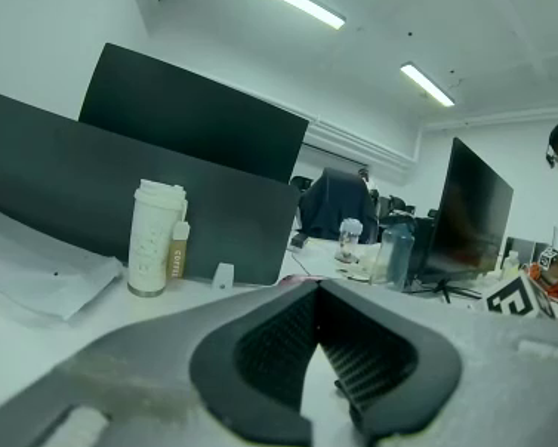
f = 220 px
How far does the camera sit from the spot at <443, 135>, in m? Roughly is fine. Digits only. 3.2
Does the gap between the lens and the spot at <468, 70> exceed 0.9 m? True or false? True
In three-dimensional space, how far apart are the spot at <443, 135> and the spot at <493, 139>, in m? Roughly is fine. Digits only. 0.9
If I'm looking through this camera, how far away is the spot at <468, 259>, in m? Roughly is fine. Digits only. 0.6
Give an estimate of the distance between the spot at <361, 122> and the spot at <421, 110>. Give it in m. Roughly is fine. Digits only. 1.6
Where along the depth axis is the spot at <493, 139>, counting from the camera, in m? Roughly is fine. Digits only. 2.4
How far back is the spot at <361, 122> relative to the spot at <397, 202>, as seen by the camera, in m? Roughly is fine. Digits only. 1.3
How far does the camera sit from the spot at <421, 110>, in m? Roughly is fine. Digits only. 3.5
